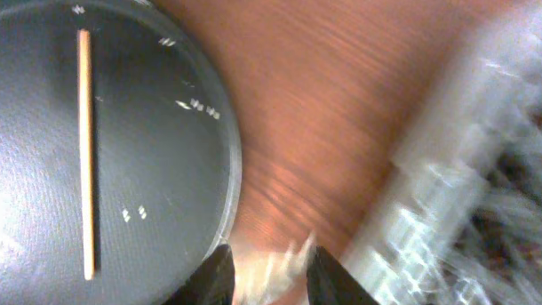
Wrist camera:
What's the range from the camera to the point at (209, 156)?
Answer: 28.2 cm.
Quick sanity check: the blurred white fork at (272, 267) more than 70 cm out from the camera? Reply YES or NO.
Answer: NO.
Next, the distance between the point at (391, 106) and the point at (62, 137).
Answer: 32.9 cm
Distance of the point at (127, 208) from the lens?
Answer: Looks like 28.3 cm.
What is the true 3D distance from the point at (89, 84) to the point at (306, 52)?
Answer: About 22.1 cm, straight-line.
